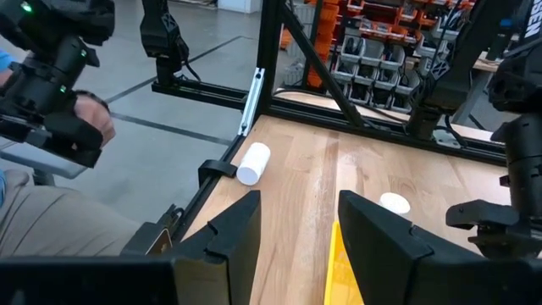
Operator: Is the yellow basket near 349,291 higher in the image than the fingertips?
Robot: No
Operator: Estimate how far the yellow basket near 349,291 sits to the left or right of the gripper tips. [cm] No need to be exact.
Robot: Right by 8 cm
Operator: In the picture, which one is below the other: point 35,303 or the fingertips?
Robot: Point 35,303
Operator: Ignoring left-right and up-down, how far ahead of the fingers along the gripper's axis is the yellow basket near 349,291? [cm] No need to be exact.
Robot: 14 cm
